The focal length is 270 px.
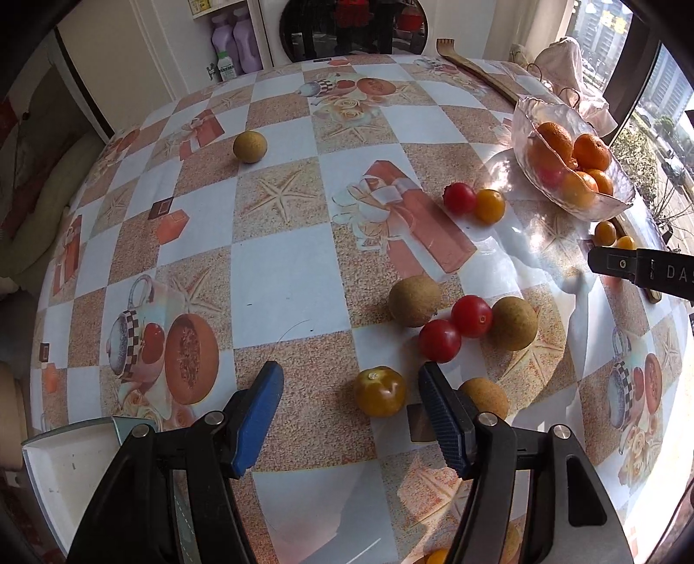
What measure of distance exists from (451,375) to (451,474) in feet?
0.170

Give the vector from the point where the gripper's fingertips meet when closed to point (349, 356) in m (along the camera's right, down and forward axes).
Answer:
(0.000, -0.006, -0.003)

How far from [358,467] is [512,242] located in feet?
0.515

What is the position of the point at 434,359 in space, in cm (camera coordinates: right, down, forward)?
(3.9, 2.9, 11.6)

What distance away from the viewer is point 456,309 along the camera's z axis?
0.394 feet

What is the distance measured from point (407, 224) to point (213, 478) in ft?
0.498

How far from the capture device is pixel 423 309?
0.376 ft

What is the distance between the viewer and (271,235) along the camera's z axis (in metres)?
0.155

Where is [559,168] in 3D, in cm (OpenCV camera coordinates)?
(13.9, -8.4, 12.2)

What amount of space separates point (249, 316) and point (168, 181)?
0.550 ft

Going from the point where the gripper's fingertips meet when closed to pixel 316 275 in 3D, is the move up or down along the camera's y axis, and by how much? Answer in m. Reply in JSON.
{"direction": "up", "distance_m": 0.046}

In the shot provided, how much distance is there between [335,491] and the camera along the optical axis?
10.3 centimetres

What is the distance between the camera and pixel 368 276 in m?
0.142

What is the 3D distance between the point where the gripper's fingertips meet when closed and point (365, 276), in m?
0.047

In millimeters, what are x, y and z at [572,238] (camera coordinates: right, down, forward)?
(170, -44, 148)

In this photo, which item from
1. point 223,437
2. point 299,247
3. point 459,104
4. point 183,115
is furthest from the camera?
point 183,115

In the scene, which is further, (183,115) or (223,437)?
(183,115)

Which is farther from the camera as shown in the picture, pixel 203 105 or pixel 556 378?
pixel 203 105

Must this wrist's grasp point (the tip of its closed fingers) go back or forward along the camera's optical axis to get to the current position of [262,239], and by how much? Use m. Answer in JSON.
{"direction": "forward", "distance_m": 0.024}

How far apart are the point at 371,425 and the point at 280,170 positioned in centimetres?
17.5

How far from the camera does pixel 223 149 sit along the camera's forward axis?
0.194 metres

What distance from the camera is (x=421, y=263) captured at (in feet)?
0.471

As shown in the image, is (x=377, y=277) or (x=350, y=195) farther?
(x=350, y=195)

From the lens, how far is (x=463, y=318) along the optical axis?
4.57 inches

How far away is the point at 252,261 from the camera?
149mm

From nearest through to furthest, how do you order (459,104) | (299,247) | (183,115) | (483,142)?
(299,247), (483,142), (459,104), (183,115)

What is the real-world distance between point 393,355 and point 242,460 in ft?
0.281
